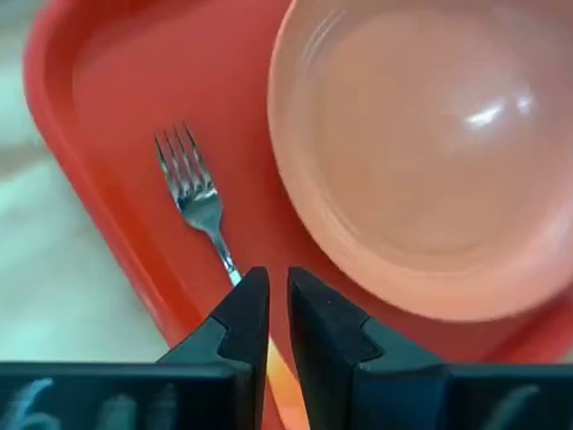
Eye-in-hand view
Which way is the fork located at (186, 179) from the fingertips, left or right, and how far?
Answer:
Maybe 0.047 meters left.
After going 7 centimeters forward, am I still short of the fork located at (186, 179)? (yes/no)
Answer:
yes
